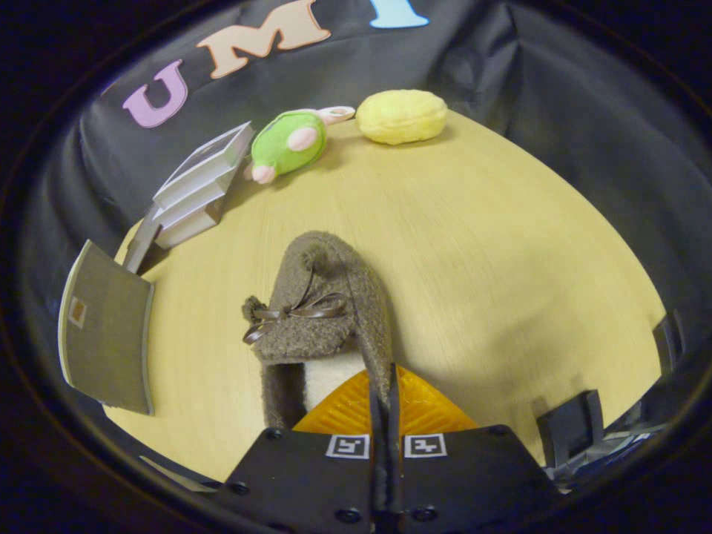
nearer the camera? the point at (233, 224) or the round wooden table seen at (500, 245)
Answer:
the round wooden table seen at (500, 245)
What depth does the camera see the storage box seen at (199, 185) at (inches)? Round it. Write numbers in words.
Answer:
thirteen inches
depth of the yellow plush seen at (402, 116)
Give it in inches. Round it. Write numbers in words.
Answer:
twelve inches
Need depth of the green plush toy seen at (288, 141) from the camera. Give it in inches. Round it. Write numbers in words.
Answer:
thirteen inches
Checking: how far is the green plush toy seen at (288, 141) from the storage box seen at (199, 185) (inches)? Round it. Write numbers in words.
Answer:
seven inches
Of the two, the point at (336, 190) and the point at (451, 256), which one is farther back?
Answer:
the point at (336, 190)
